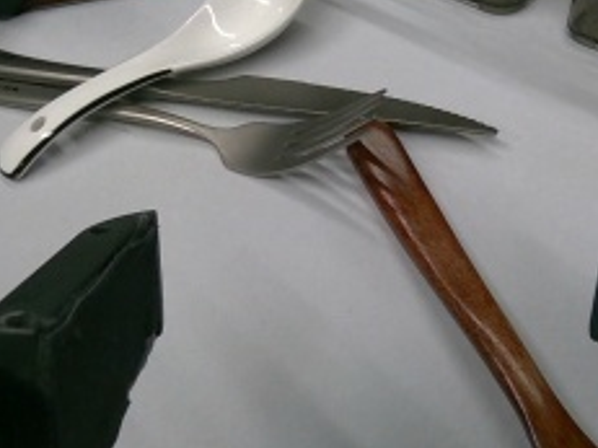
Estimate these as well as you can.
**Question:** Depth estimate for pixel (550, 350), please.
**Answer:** About 13.0 cm.

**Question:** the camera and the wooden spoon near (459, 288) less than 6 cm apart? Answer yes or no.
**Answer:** no

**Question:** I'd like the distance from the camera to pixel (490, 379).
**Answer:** 12.8 cm, roughly.

